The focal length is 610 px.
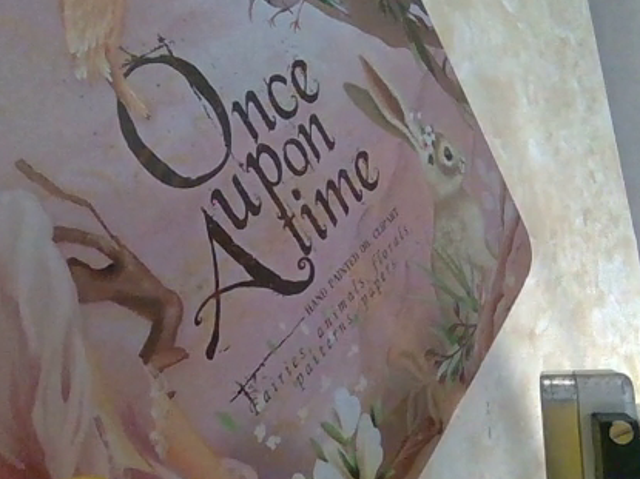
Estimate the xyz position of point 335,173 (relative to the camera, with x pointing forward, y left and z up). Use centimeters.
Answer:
(15.4, -0.4, 1.6)

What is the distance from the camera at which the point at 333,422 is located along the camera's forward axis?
0.452 feet

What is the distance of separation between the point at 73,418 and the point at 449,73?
15.6 cm

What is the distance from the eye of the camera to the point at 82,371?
100 millimetres

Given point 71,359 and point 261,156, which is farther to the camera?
point 261,156

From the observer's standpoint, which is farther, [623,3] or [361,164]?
[623,3]

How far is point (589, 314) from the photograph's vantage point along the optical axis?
46.8 centimetres

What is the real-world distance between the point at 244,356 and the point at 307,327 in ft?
0.062

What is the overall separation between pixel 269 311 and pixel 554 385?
78 millimetres

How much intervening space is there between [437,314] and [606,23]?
58.6 centimetres

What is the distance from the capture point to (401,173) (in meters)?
0.173

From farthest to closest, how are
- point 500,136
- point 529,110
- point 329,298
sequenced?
point 529,110 > point 500,136 > point 329,298

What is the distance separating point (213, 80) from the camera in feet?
0.434

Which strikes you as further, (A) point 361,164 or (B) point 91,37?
(A) point 361,164

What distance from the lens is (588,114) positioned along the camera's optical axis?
1.767 feet

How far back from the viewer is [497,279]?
0.200 meters

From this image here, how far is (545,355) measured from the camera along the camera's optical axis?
15.87 inches

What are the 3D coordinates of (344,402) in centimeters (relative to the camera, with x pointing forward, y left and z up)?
(14.1, -0.6, -3.9)

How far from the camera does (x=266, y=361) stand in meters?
0.128

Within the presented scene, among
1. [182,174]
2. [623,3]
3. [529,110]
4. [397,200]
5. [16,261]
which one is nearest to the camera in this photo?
[16,261]

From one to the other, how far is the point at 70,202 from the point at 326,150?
67 mm

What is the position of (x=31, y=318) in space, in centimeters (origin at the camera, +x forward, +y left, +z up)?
(9.7, 4.6, -1.3)

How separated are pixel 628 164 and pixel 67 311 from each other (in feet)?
2.137
